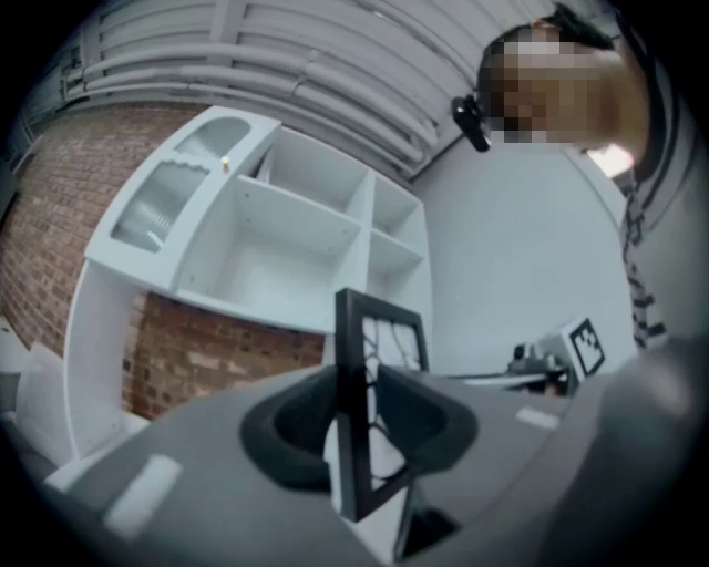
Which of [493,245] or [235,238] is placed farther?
[493,245]

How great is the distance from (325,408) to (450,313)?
0.916 meters

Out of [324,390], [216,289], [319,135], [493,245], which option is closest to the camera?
[324,390]

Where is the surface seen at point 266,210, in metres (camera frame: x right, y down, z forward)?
(-0.264, -0.212, 0.436)

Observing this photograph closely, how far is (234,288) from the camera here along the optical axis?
0.430 metres

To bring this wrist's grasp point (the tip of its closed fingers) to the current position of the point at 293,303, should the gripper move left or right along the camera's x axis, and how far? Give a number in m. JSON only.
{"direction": "left", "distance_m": 0.207}

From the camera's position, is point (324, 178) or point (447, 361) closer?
point (324, 178)

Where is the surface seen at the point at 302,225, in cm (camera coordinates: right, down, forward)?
(-16.2, -17.6, 48.1)

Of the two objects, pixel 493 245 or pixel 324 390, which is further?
pixel 493 245

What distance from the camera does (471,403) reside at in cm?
5.3

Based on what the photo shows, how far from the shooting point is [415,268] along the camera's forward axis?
65.4 centimetres

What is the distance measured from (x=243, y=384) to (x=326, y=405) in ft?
1.727

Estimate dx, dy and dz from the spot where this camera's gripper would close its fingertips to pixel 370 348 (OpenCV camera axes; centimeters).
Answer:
(0.3, -0.6, 0.7)

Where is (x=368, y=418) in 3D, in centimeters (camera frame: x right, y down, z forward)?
(0.9, 9.6, 10.0)

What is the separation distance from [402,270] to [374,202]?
33.5 cm

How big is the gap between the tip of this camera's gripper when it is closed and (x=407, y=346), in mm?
49

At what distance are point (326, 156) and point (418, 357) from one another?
2.279 ft

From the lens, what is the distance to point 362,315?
0.396 ft

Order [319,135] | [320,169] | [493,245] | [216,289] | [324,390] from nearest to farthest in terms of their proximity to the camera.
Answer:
[324,390] < [216,289] < [320,169] < [493,245] < [319,135]

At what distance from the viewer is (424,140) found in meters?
0.839

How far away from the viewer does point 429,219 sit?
112.4 centimetres

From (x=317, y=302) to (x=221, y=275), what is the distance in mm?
311

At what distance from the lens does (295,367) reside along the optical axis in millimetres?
513

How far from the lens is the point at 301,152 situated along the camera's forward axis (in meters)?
0.519

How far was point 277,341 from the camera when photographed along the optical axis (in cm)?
50.4

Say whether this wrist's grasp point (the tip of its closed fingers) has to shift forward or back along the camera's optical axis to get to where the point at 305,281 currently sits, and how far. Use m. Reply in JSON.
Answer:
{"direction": "forward", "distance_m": 0.428}

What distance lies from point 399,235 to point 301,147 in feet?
1.889
